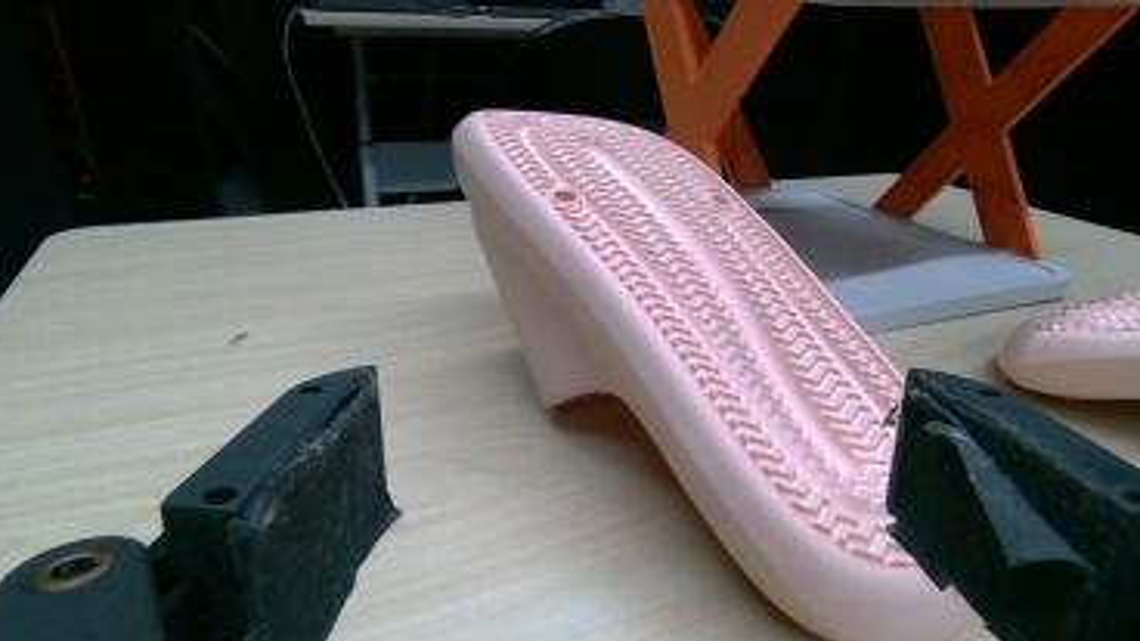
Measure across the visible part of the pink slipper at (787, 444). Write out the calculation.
Physical size: about 23.7 cm
Opposite edges: (463, 121), (965, 622)
Size in the image = sqrt((965 - 463)^2 + (622 - 121)^2) = 709 px
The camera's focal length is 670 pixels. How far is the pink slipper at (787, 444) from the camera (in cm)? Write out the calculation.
Distance = focal length * physical size / size in the image = 670 * 23.7 / 709 = 22.4 cm
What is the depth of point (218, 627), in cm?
6.7
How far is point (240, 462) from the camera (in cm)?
7.2
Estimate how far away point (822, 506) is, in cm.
17.6
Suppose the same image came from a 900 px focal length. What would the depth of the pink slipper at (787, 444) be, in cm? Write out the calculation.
Distance = focal length * physical size / size in the image = 900 * 23.7 / 709 = 30.1 cm
